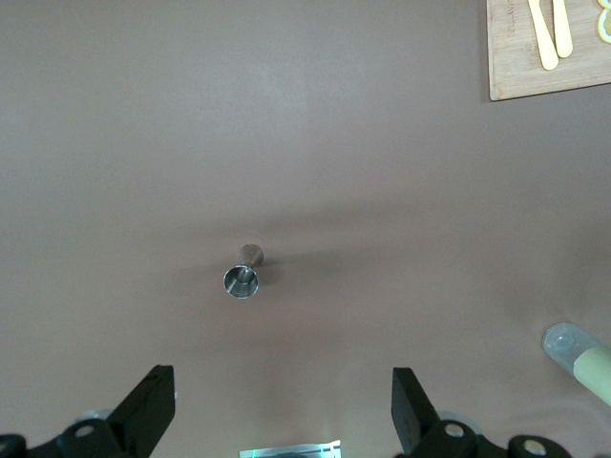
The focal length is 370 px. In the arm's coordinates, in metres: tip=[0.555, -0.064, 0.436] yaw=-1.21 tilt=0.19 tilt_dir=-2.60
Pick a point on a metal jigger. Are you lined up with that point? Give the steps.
Metal jigger: pixel (241, 279)
Going straight down, the gripper lands at: (292, 196)
Offset right in the image ≈ -0.075 m
Offset up in the image ≈ -0.098 m
Image right, in the arm's axes = (cos(yaw), sin(yaw)) = (cos(-1.21), sin(-1.21)) = (0.353, -0.936)
Image up, in the arm's axes = (-sin(yaw), cos(yaw)) = (0.936, 0.353)
Move = offset right × image right + offset up × image up = -0.075 × (0.353, -0.936) + (-0.098) × (0.936, 0.353) = (-0.118, 0.036) m
Target = tip + move = (0.555, -0.064) + (-0.118, 0.036) = (0.437, -0.028) m
Length of the move = √((-0.118)² + 0.036²) = 0.123 m
Lined up (within 0.02 m)? 0.123 ≥ 0.02, so no
